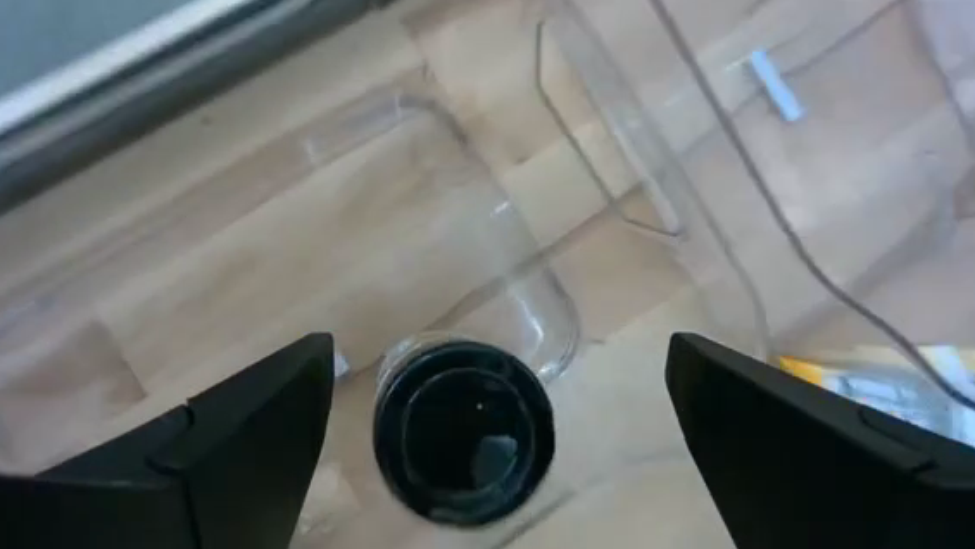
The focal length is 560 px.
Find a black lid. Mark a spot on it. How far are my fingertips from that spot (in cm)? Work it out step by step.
Where the fingertips would meet: at (505, 355), depth: about 11.0 cm
Black lid: at (461, 435), depth: about 13.2 cm
Ahead = object depth - fingertip depth = 13.2 - 11.0 = 2.2 cm
Right of the fingertips: about -0.8 cm
Down from the fingertips: about 2.3 cm
Total distance = sqrt(ahead^2 + right^2 + down^2) = sqrt(2.2^2 + (-0.8)^2 + 2.3^2) = 3.3 cm
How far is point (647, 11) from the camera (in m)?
0.270
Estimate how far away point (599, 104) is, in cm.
26.2
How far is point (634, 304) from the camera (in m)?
0.253
